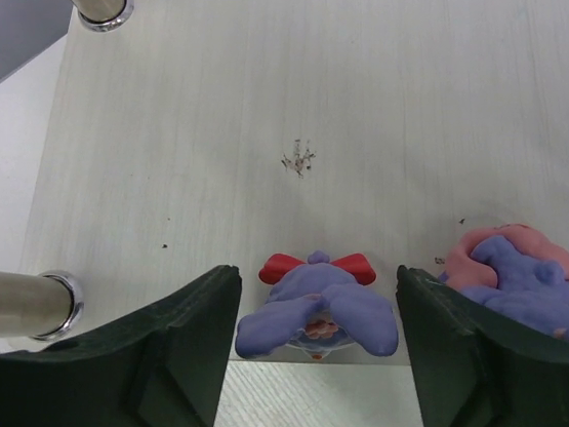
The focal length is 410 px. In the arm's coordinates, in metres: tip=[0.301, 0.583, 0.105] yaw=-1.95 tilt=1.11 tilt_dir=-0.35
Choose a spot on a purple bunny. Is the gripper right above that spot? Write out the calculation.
Purple bunny: at (320, 310)
Spot straight below the gripper: (315, 264)
Error right in the picture ~ 0.005 m
Error up in the picture ~ -0.018 m
Picture right, in the arm's axes = (cos(yaw), sin(yaw)) = (cos(-1.95), sin(-1.95)) = (-0.370, -0.929)
Picture up, in the arm's axes = (-sin(yaw), cos(yaw)) = (0.929, -0.370)
Move = error right * picture right + error up * picture up = 0.005 * (-0.370, -0.929) + (-0.018) * (0.929, -0.370) = (-0.019, 0.002) m
Target = tip + move = (0.301, 0.583) + (-0.019, 0.002) = (0.282, 0.585) m
Length of the move = sqrt((-0.019)**2 + 0.002**2) = 0.019 m
Lined up (within 0.02 m)? 0.019 < 0.02, so yes
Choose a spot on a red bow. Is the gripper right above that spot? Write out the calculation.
Red bow: at (279, 264)
Spot straight below the gripper: (315, 264)
Error right in the picture ~ -0.013 m
Error up in the picture ~ -0.002 m
Picture right, in the arm's axes = (cos(yaw), sin(yaw)) = (cos(-1.95), sin(-1.95)) = (-0.370, -0.929)
Picture up, in the arm's axes = (-sin(yaw), cos(yaw)) = (0.929, -0.370)
Move = error right * picture right + error up * picture up = -0.013 * (-0.370, -0.929) + (-0.002) * (0.929, -0.370) = (0.003, 0.013) m
Target = tip + move = (0.301, 0.583) + (0.003, 0.013) = (0.304, 0.596) m
Length of the move = sqrt(0.003**2 + 0.013**2) = 0.013 m
Lined up (within 0.02 m)? 0.013 < 0.02, so yes
